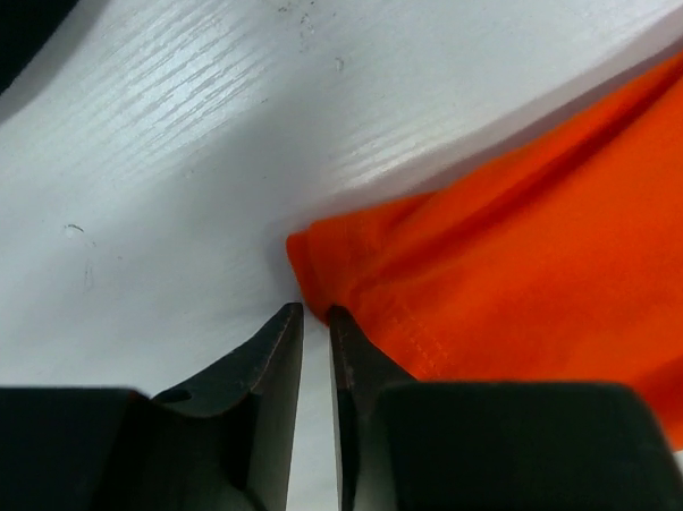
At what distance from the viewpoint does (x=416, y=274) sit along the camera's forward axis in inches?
5.77

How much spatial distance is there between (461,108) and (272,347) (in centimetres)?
8.6

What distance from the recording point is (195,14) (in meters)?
0.112

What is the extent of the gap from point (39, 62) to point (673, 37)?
0.173 m

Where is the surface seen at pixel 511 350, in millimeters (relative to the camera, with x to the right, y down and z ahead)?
(62, 35, 163)

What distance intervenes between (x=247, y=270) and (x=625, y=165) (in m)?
0.122

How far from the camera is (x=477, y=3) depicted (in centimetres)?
11.8

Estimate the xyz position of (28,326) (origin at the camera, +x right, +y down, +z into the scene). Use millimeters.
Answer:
(-105, 24, 145)

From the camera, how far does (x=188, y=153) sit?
0.415 feet

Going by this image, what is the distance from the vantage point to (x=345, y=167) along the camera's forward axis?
133 millimetres

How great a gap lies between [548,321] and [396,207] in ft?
0.236

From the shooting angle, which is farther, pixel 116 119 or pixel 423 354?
pixel 423 354

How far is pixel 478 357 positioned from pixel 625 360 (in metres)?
0.058

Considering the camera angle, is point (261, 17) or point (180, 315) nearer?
point (261, 17)

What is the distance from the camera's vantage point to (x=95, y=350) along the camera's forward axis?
0.151 meters

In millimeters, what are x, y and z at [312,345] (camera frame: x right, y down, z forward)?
(-10, 32, 160)

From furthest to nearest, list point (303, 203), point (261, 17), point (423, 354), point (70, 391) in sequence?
point (423, 354)
point (303, 203)
point (261, 17)
point (70, 391)

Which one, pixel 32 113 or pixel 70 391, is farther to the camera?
pixel 32 113

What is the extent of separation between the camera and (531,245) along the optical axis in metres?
0.145

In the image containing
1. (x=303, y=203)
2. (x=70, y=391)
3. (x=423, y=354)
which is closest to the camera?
(x=70, y=391)

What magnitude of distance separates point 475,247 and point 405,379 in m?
0.072

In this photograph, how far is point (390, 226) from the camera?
0.459ft

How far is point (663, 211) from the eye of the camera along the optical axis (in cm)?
14.4
